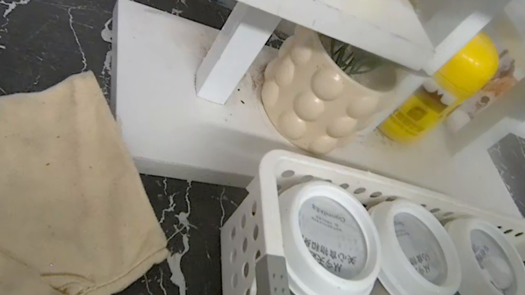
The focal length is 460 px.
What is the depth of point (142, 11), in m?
0.392
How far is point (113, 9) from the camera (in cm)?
38.9
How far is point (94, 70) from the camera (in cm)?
33.8
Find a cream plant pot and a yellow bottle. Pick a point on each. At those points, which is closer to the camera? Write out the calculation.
Cream plant pot: at (319, 106), depth ~ 35.4 cm
Yellow bottle: at (469, 69), depth ~ 41.6 cm
Comparison: 35.4 < 41.6
Closer: cream plant pot
